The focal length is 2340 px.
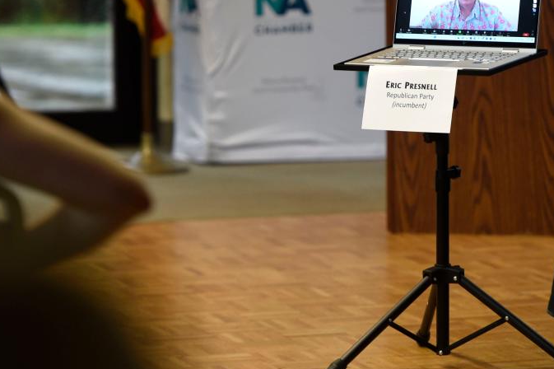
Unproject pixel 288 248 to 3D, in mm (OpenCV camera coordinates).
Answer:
(48, 264, 9685)

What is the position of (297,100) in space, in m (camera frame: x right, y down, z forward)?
(0.12, -0.48, 13.56)

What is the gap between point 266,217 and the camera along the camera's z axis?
1087 centimetres

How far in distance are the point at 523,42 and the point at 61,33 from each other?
908cm

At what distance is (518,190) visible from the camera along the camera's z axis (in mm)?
9812

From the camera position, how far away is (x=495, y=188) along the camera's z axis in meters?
9.84

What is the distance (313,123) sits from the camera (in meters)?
13.7

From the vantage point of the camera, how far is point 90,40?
15190mm

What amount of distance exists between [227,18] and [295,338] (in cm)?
627

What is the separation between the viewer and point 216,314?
774 cm

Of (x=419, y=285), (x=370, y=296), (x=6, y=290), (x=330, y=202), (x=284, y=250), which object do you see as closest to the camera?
(x=6, y=290)

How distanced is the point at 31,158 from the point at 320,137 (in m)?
12.6

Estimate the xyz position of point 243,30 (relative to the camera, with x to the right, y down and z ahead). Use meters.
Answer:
(-0.19, -0.87, 13.31)

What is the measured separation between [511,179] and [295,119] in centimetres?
397

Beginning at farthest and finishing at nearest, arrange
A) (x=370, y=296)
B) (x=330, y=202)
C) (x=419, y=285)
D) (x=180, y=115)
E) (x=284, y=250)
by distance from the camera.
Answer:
1. (x=180, y=115)
2. (x=330, y=202)
3. (x=284, y=250)
4. (x=370, y=296)
5. (x=419, y=285)

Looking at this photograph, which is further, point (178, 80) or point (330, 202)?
point (178, 80)

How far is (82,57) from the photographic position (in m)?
15.2

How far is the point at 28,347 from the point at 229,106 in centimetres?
1229

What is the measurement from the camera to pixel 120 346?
1.19m

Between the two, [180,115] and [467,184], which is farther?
[180,115]

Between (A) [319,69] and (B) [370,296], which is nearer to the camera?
(B) [370,296]

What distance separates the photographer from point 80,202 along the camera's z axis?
1217 mm

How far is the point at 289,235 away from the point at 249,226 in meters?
0.40
